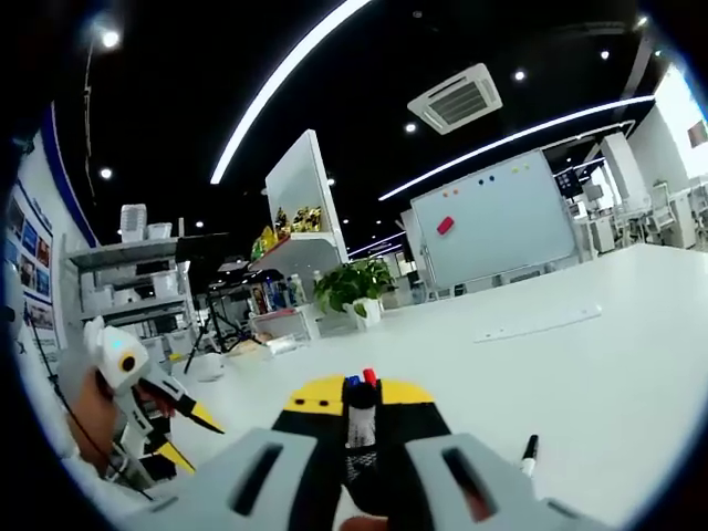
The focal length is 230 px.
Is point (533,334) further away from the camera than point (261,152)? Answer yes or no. no
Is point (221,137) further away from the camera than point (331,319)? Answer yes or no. yes
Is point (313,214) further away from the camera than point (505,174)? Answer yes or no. yes
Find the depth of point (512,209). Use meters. 1.045 metres
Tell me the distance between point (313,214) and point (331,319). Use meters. 0.627 metres
